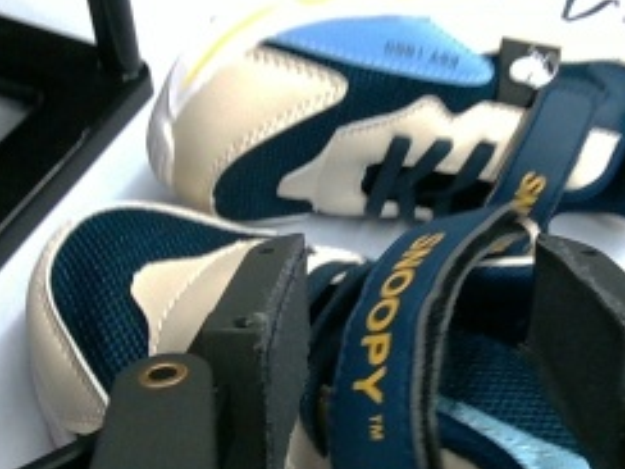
### Which one is closer up, the spot at pixel column 257, row 267 or the spot at pixel column 116, row 262?
the spot at pixel column 257, row 267

### Can you measure the spot at pixel column 344, row 6 to the spot at pixel column 608, row 360?
13.5 cm

### The spot at pixel column 242, row 37 is how far from the camera?
16.8 cm

